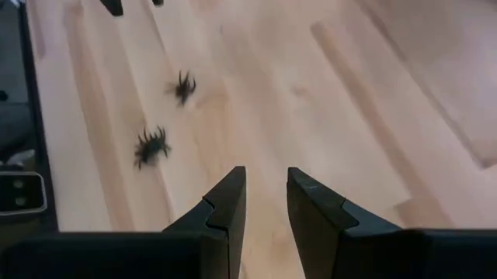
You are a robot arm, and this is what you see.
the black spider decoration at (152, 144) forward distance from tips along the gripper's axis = 13.1cm
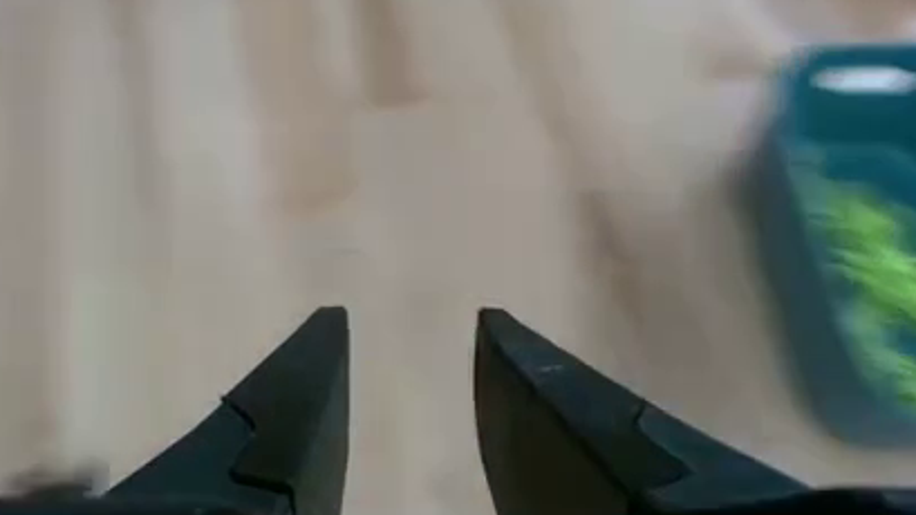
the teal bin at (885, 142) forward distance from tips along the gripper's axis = 21.7cm
